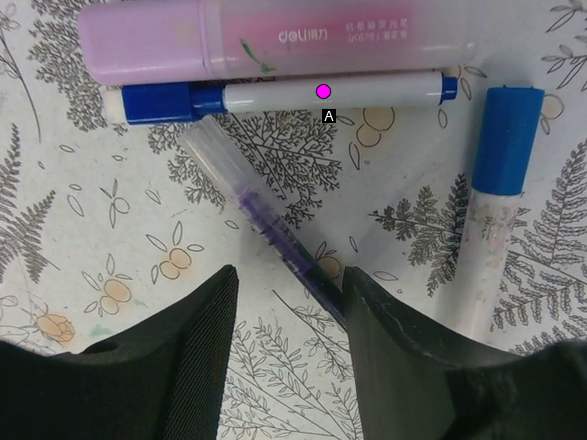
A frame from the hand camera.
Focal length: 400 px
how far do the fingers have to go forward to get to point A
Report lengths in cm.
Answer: Looks like 3.0 cm.
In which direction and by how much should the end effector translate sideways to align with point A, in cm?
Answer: 1.0 cm right.
